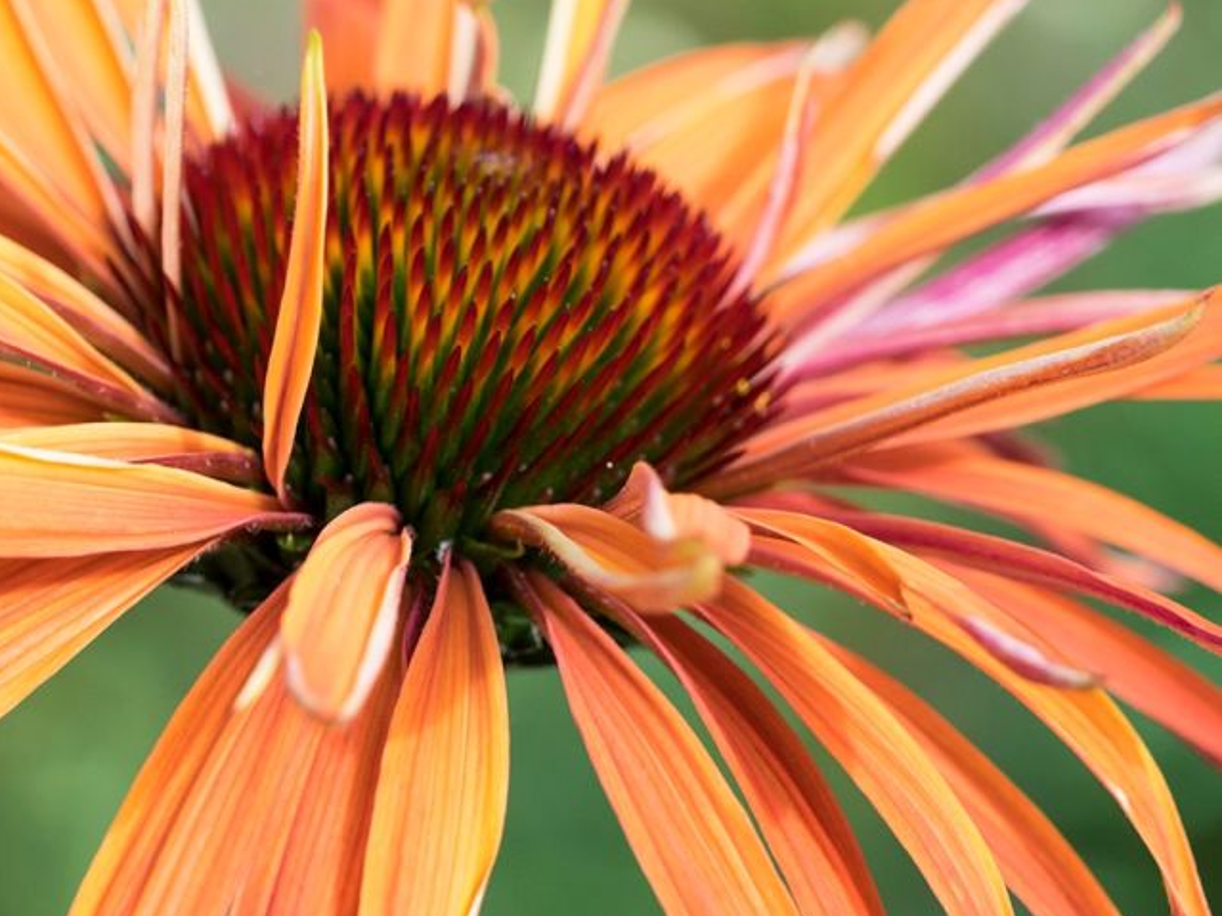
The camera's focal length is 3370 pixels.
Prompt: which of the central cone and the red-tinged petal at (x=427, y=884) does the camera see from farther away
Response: The central cone.

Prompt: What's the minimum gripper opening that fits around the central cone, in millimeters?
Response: 32mm.

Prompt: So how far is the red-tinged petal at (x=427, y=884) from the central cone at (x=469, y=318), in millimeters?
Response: 40mm.

